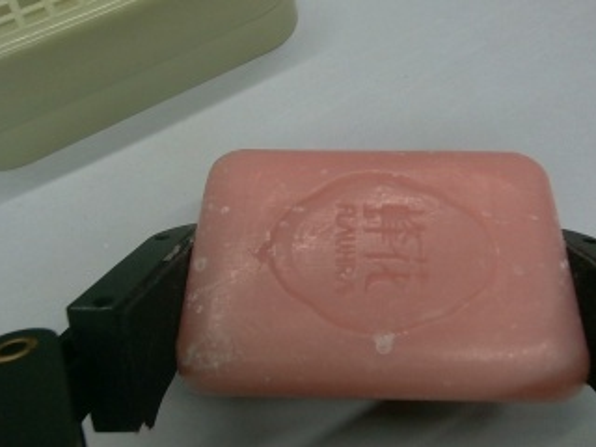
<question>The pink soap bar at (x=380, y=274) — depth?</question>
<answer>7.2 centimetres</answer>
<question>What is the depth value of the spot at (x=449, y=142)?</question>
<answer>12.0 centimetres</answer>
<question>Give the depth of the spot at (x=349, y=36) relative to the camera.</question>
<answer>14.3 centimetres</answer>
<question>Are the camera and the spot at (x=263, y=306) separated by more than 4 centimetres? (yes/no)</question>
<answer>yes</answer>
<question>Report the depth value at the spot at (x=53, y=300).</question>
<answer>11.1 centimetres</answer>
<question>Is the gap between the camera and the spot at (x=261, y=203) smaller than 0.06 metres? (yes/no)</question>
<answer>no</answer>
